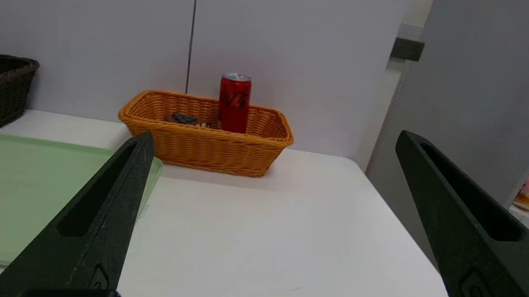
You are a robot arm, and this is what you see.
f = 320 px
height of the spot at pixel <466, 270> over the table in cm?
22.0 cm
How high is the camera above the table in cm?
26.7 cm
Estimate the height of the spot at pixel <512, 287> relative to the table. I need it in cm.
22.7 cm
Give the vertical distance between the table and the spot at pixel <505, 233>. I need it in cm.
23.0 cm
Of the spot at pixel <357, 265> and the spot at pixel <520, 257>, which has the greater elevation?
The spot at pixel <520, 257>
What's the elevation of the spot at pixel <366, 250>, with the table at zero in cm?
0.0 cm
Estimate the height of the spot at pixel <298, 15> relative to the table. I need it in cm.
27.4 cm
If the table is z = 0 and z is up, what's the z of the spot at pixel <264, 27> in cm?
24.1 cm
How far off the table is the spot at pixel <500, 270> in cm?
22.8 cm
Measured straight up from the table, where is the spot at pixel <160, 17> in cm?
22.3 cm
